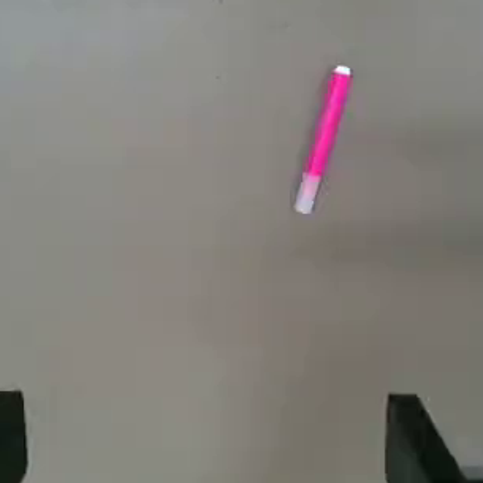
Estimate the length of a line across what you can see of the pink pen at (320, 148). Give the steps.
Real size ~ 13.1 cm
Endpoints: (303, 212), (344, 67)
Size in the image = sqrt((344 - 303)**2 + (212 - 67)**2) = 151 px
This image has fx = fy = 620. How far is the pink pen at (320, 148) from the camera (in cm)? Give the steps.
Distance = focal length * real size / size in the image = 620 * 13.1 / 151 = 53.8 cm
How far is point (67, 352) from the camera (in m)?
0.602
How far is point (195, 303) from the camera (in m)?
0.586
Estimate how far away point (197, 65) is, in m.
0.537
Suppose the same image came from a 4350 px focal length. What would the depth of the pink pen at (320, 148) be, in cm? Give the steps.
Distance = focal length * real size / size in the image = 4350 * 13.1 / 151 = 377.4 cm
